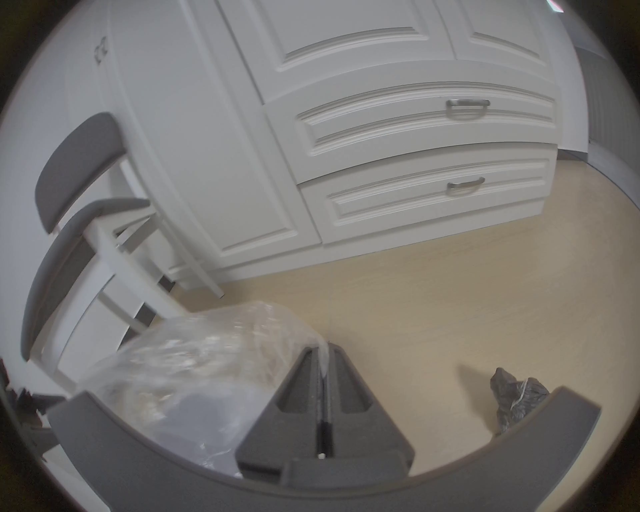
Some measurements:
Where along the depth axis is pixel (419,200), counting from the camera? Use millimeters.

That's 375 mm.

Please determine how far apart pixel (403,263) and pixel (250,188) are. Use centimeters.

The distance is about 43.8 cm.

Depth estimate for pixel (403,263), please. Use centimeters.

The depth is 43.8 cm.

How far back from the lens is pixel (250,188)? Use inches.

Its depth is about 15.2 in.

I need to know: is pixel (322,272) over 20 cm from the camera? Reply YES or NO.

YES

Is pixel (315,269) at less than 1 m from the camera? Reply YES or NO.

YES

